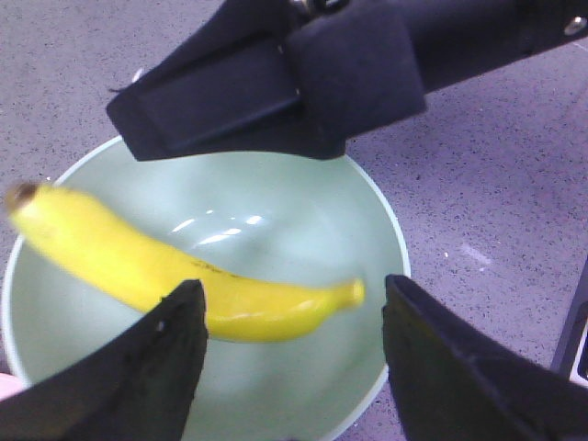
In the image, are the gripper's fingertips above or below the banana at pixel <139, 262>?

below

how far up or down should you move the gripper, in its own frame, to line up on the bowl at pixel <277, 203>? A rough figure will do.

down 0.04 m

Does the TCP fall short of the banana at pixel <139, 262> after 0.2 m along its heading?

nope

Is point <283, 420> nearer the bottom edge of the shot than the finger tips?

yep

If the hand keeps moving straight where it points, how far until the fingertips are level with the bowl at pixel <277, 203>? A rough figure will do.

about 0.20 m

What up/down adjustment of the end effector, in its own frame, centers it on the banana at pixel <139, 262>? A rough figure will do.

down 0.04 m

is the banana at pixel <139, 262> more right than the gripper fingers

nope

